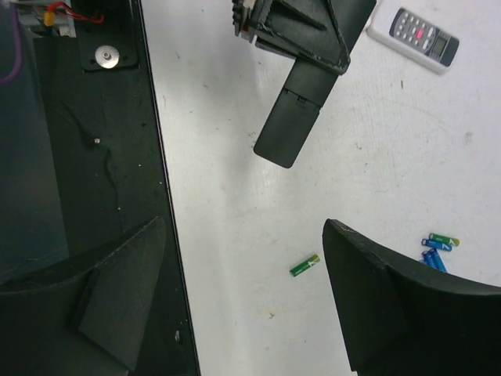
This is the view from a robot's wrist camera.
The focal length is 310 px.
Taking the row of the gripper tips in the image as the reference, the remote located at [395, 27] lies above it.
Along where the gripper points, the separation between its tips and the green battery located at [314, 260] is 11.2cm.
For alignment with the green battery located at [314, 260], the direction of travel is right.
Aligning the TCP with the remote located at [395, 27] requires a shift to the right.
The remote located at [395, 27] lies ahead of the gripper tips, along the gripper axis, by 36.0cm.
